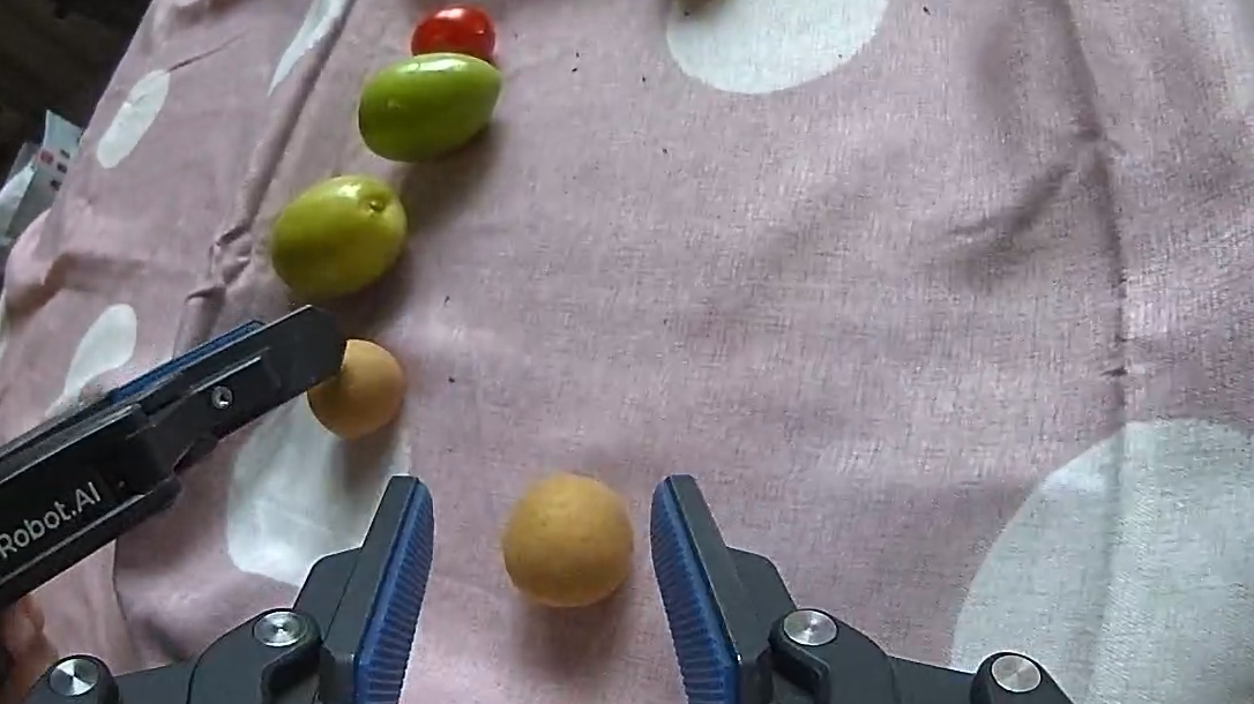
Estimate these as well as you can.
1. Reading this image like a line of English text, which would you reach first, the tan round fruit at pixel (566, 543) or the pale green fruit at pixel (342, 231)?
the pale green fruit
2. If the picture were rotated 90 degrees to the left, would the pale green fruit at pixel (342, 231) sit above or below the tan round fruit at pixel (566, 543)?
below
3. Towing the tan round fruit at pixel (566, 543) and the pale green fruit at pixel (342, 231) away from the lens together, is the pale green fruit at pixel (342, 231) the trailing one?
no
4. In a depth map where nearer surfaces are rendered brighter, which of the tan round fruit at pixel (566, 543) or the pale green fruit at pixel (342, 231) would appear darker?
the pale green fruit
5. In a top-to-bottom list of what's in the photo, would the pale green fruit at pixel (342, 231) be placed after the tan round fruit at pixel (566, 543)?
no
